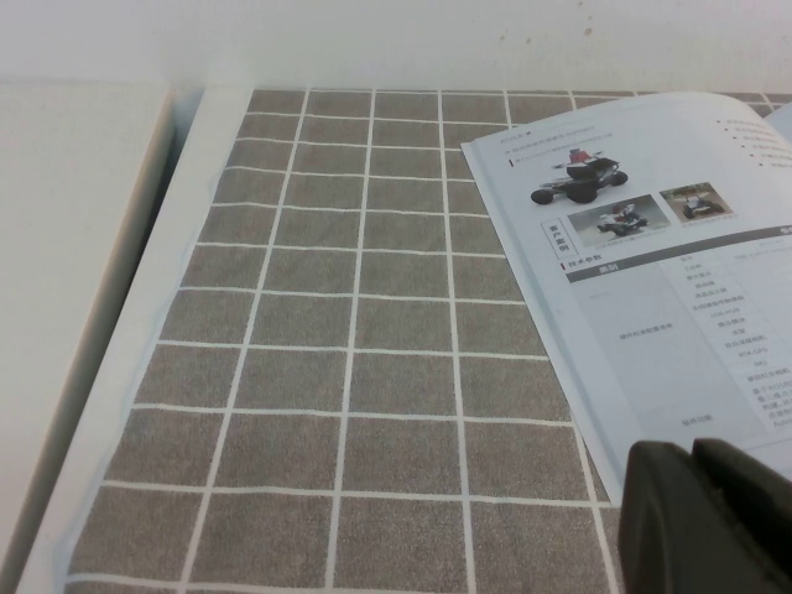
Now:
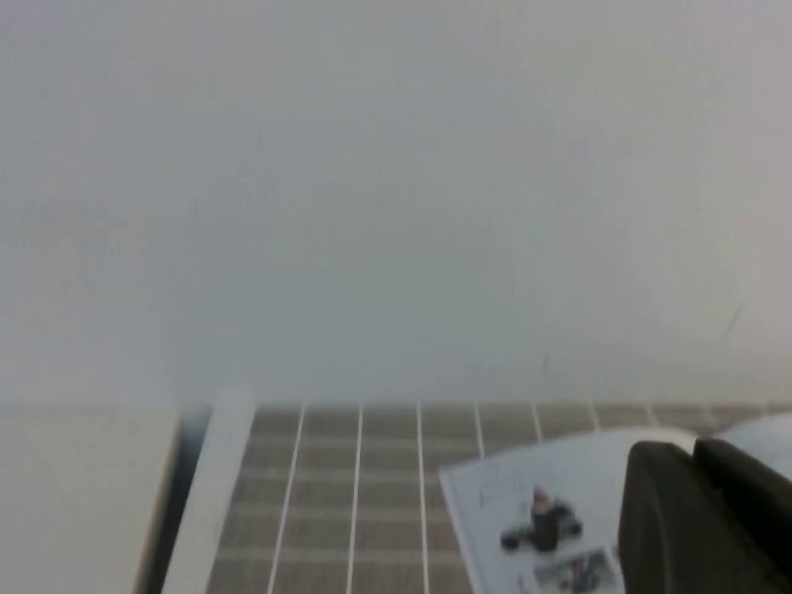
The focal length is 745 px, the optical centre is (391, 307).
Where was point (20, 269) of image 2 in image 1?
out of view
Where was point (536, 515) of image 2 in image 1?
[573, 168]
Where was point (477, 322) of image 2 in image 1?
out of view
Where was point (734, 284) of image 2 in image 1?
out of view
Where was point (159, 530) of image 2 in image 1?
[148, 194]
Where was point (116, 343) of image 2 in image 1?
out of view
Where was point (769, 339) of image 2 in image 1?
out of view
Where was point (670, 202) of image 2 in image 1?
out of view
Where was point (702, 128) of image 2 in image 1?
out of view
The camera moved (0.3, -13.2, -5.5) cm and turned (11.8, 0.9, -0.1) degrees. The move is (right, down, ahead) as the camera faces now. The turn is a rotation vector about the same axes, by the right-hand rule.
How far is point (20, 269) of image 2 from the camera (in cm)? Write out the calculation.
Same point in image 1: out of view, so can't triangulate
Depth by eye ≈ 56.3 cm
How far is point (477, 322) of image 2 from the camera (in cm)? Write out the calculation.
Same point in image 1: out of view, so can't triangulate
Depth by eye ≈ 61.6 cm
